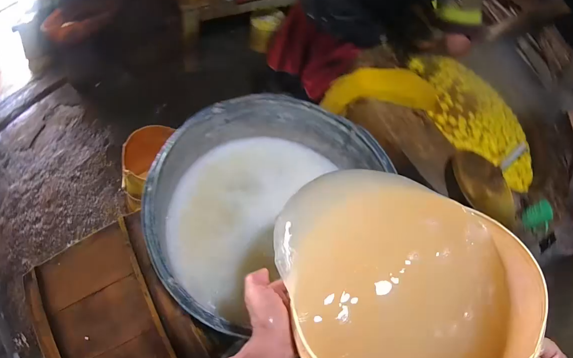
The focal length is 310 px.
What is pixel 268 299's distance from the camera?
337 millimetres

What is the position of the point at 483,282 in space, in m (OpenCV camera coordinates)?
(0.255, 0.132, 0.327)

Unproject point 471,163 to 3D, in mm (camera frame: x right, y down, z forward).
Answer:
(598, -69, 887)

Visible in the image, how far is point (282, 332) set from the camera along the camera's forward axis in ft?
1.024

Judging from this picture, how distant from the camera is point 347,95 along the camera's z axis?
1019mm

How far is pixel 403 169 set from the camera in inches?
37.91

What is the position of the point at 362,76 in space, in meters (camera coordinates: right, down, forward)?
(0.237, -0.347, 0.969)

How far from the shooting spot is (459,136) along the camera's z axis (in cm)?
119.6

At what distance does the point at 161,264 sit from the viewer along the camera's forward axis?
552 mm

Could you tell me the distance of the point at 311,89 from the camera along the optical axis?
4.181 ft

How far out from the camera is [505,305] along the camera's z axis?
0.318 metres

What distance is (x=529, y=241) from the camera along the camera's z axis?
0.862m
